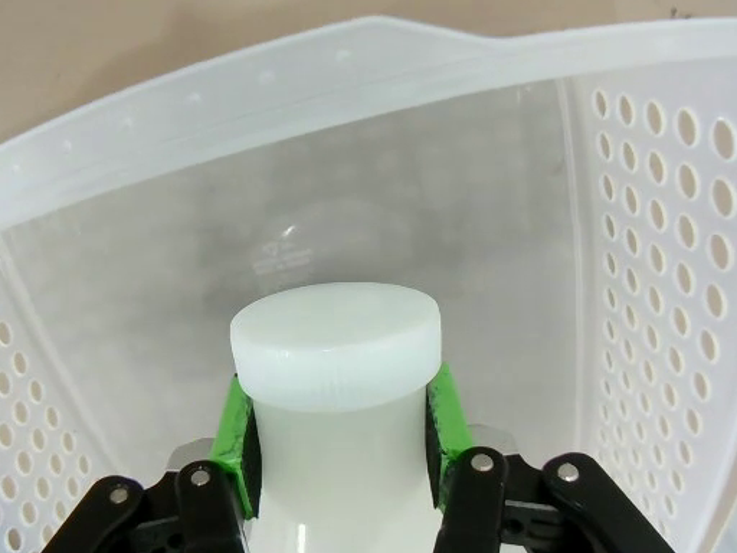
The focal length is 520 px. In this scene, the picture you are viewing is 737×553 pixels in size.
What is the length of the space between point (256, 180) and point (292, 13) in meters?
0.047

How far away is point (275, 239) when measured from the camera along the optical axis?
0.148 meters

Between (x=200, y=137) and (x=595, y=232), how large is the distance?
127mm

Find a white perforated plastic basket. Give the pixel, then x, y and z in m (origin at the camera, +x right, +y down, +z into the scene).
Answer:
(680, 212), at (0.072, -0.015, 0.105)

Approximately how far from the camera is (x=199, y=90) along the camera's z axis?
0.061 metres

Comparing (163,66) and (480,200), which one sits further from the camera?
(480,200)

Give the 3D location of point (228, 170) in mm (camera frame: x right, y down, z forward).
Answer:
(-39, -29, 139)

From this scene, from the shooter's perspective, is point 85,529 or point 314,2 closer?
point 85,529

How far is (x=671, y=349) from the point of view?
0.122 metres

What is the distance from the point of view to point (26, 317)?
0.150 m

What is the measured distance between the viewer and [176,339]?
0.160m

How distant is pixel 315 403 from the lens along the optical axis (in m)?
0.119

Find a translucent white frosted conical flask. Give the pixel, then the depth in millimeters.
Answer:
(337,342), 119 millimeters

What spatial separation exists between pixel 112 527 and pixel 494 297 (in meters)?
0.126

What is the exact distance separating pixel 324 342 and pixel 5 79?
0.122 m

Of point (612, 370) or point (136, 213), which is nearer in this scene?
point (136, 213)

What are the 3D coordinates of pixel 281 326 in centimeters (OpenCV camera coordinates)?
(-2.2, 1.2, 12.9)

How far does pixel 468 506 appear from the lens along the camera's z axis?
90 millimetres

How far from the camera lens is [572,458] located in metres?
0.102
